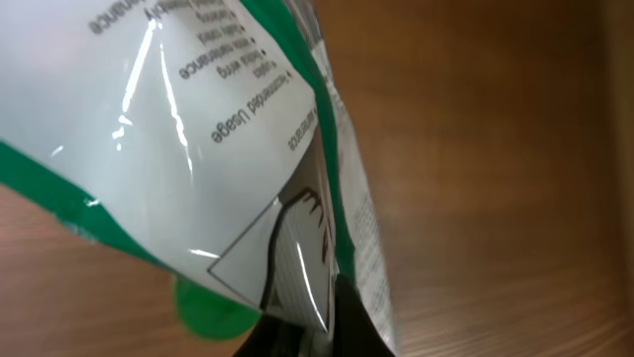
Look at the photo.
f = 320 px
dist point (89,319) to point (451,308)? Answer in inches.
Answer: 15.7 inches
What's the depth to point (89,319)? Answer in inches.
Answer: 10.2 inches
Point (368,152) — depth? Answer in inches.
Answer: 15.1 inches
